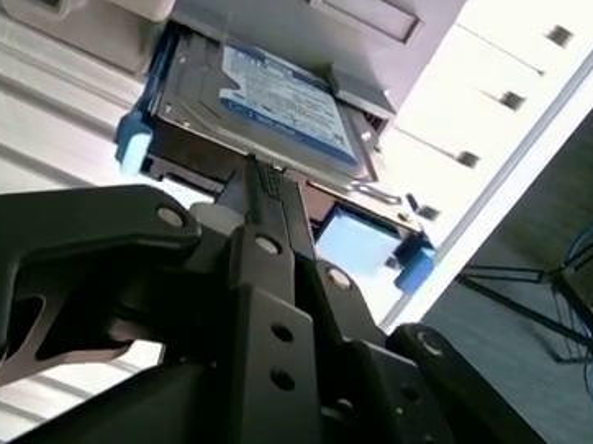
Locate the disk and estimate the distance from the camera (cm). (x=266, y=107), 26.0 cm
